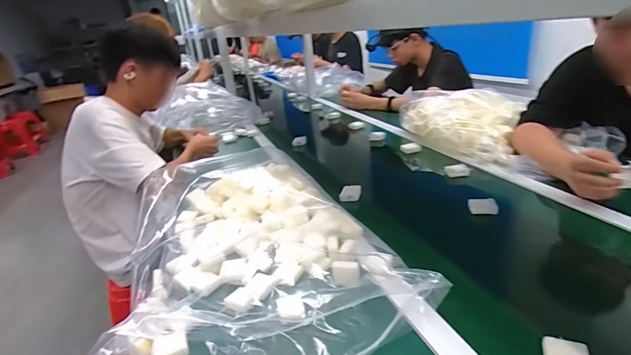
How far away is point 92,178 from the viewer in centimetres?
124.4

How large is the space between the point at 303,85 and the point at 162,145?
1269 mm

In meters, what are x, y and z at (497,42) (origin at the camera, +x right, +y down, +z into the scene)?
(1.093, -0.808, 2.150)

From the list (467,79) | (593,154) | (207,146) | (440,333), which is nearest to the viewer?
(440,333)

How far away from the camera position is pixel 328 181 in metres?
2.02

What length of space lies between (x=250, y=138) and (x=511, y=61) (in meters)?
1.74

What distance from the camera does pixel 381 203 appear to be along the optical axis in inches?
79.92

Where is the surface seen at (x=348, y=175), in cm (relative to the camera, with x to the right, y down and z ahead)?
(20.8, -1.5, 229.1)

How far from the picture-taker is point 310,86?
243.2 centimetres

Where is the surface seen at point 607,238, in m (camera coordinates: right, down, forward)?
(0.580, 0.122, 0.712)

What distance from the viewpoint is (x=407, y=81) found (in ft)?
6.82

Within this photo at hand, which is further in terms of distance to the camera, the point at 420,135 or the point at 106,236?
the point at 106,236

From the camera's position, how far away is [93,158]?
48.70 inches

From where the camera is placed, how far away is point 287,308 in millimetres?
521

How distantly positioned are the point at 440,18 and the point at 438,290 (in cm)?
190.5

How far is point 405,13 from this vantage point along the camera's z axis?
1.96 metres

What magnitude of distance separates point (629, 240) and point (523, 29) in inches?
69.30

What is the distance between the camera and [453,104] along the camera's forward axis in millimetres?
1152

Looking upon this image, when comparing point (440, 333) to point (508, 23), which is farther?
point (508, 23)

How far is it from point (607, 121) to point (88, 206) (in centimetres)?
168.8

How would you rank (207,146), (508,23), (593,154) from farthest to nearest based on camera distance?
(508,23)
(207,146)
(593,154)

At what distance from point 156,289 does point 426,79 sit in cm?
168.4

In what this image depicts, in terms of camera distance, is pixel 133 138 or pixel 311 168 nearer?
pixel 133 138
